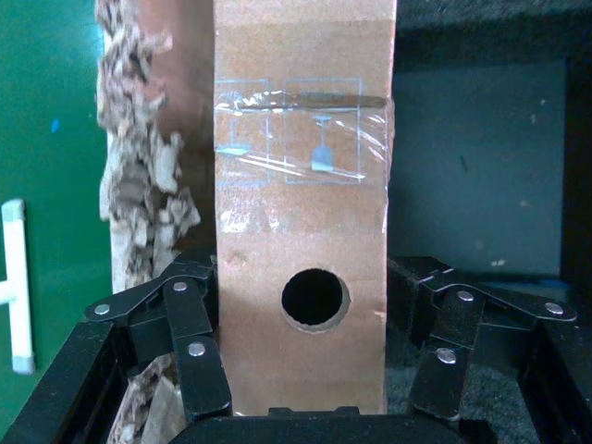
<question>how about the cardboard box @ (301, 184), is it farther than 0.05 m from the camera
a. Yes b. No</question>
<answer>a.</answer>
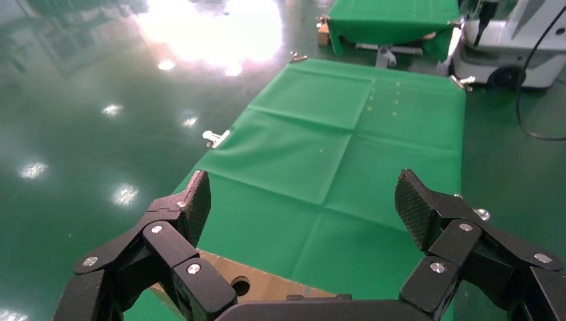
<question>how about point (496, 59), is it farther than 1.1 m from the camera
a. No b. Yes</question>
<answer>b.</answer>
